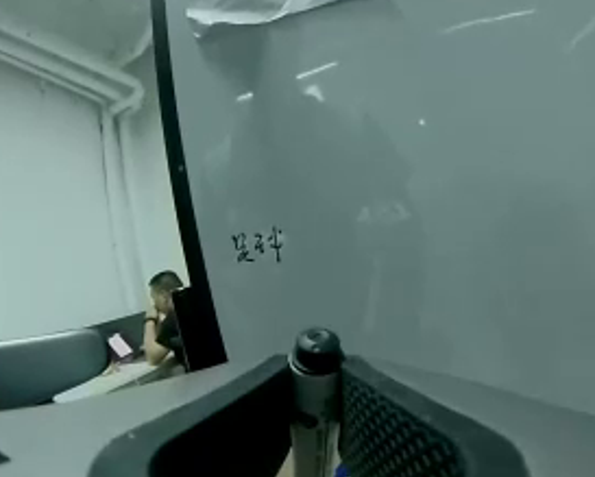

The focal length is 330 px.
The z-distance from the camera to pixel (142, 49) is 99 inches.
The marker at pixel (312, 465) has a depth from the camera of 4 inches.
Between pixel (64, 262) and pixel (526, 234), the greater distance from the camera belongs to pixel (64, 262).
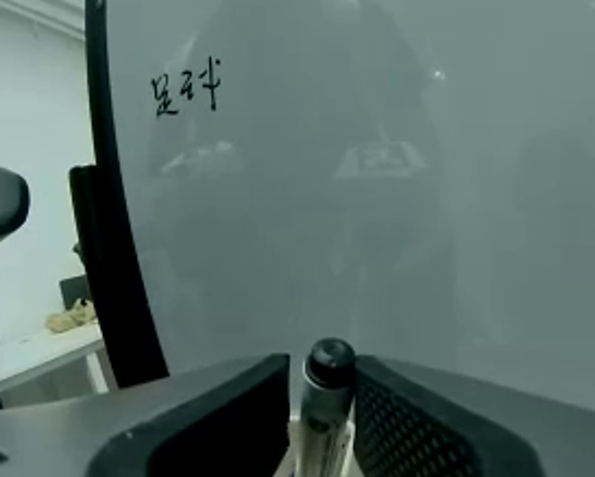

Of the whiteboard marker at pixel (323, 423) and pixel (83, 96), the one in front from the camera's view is the whiteboard marker at pixel (323, 423).
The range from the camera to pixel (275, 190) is 6 inches.
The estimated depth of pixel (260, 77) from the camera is 6 inches.
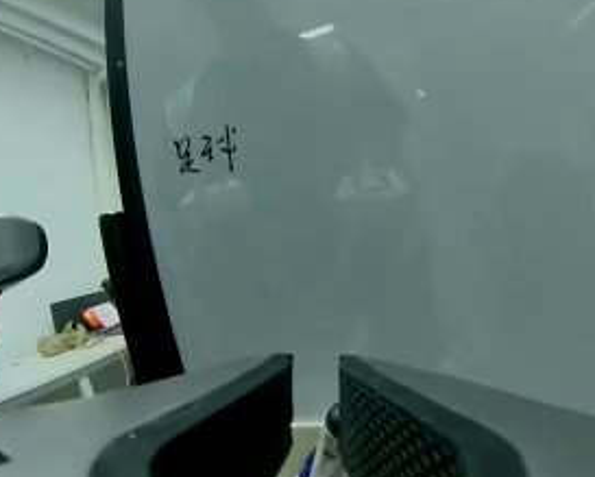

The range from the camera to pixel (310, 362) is 8 inches.
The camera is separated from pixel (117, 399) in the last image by 3 inches.
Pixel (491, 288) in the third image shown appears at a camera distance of 7 inches.
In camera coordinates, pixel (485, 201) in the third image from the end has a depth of 9 inches.
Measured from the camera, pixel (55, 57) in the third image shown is 86 inches away.
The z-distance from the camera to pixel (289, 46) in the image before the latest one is 6 inches.
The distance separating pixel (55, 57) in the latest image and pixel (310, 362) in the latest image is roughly 128 inches.
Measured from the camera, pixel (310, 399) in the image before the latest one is 4 inches away.
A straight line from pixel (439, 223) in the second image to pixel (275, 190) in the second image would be 3 inches long.
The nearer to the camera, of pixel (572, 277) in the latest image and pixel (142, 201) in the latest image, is pixel (572, 277) in the latest image.
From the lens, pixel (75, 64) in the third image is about 93 inches away.
